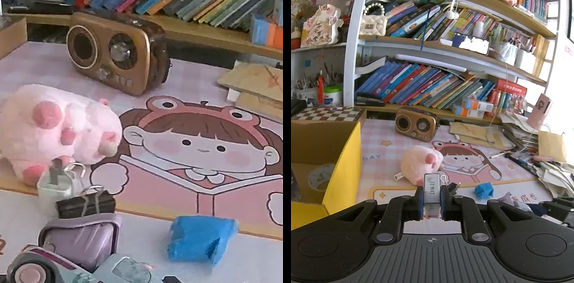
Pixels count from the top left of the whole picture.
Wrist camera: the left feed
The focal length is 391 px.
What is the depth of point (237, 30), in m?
0.60
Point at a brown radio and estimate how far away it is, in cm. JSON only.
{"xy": [118, 51], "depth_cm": 44.5}
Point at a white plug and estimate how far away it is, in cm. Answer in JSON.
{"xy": [54, 183], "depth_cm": 29.9}
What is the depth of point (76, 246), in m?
0.13
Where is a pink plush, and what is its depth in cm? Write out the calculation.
Pixel: (57, 131)
Endpoints: (40, 84), (67, 163)
Size in pixels = √((67 − 40)² + (163 − 84)²) = 83 px
Physical size ≈ 7.0 cm
Distance from the camera = focal length × physical size ÷ size in pixels = 391 × 7.0 ÷ 83 = 33.0 cm
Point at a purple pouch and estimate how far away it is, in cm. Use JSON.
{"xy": [82, 236], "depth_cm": 13.4}
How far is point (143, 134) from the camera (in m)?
0.41
